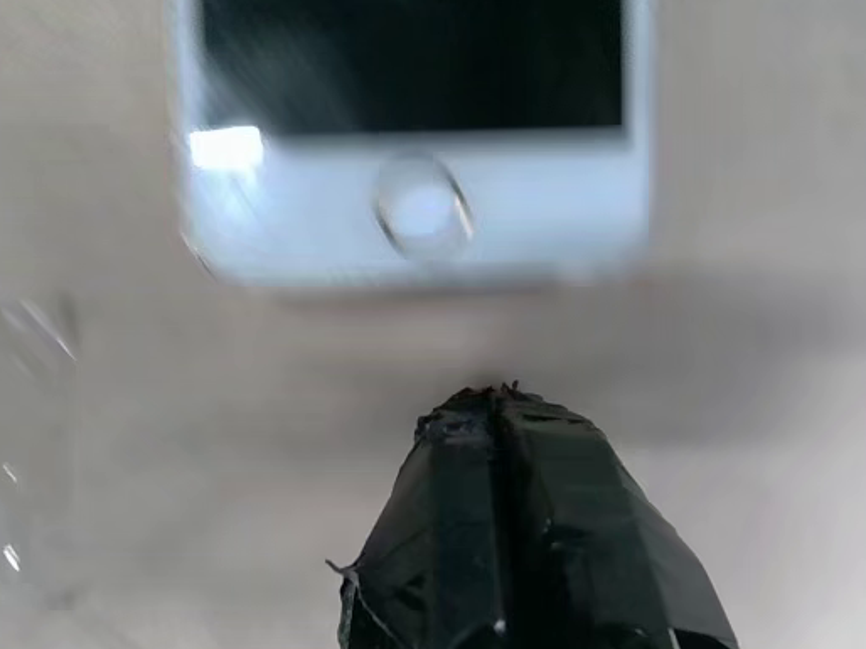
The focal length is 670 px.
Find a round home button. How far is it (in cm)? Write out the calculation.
Position in the image: (422, 208)
Edges: (389, 158), (451, 257)
Apparent span = sqrt((451 - 389)^2 + (257 - 158)^2) = 117 px
Real span: about 1.5 cm
Depth = focal length * real span / apparent span = 670 * 1.5 / 117 = 8.6 cm
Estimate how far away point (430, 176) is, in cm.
8.4
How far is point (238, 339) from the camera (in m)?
0.097
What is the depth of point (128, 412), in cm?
10.0
